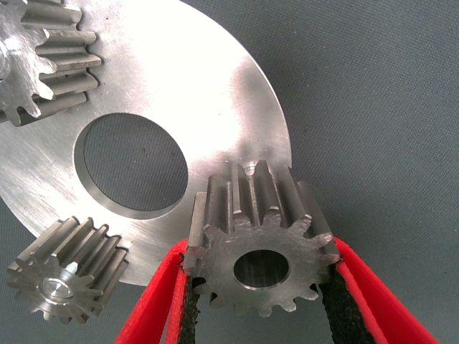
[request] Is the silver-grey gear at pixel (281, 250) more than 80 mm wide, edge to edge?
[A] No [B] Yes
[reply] [A]
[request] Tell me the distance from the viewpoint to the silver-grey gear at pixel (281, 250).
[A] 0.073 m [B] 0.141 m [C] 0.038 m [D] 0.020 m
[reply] [A]
